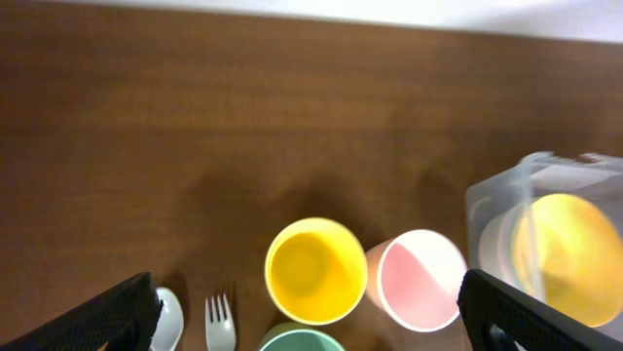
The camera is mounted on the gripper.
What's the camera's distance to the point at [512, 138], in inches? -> 15.7 in.
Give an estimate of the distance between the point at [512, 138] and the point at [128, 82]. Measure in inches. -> 18.1 in.
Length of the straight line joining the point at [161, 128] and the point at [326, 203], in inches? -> 7.5 in.
